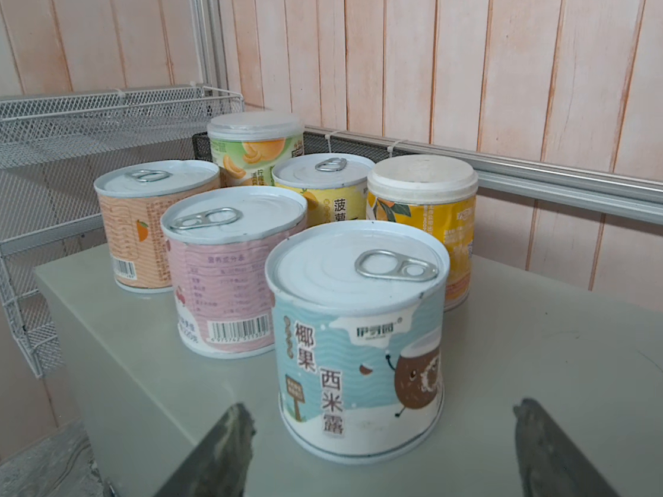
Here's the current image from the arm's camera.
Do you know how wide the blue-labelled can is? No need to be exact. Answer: 6 cm wide.
